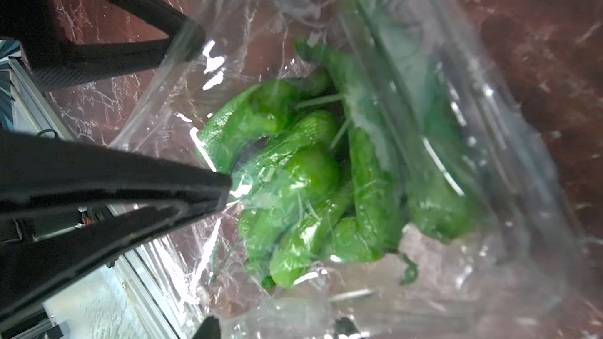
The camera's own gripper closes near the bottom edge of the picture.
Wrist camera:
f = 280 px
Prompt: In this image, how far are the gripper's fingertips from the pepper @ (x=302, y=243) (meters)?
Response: 0.035

